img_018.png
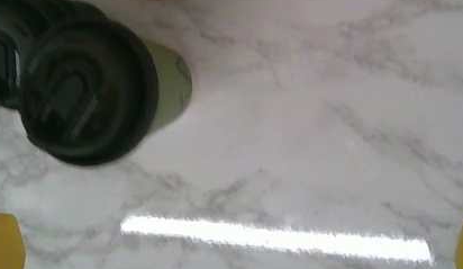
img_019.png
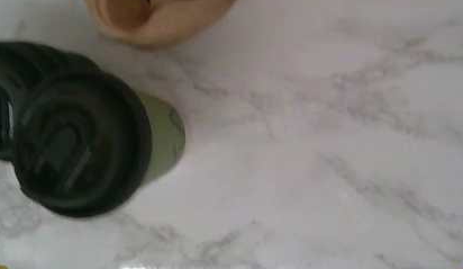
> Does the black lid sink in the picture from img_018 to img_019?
yes
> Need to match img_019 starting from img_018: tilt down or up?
up
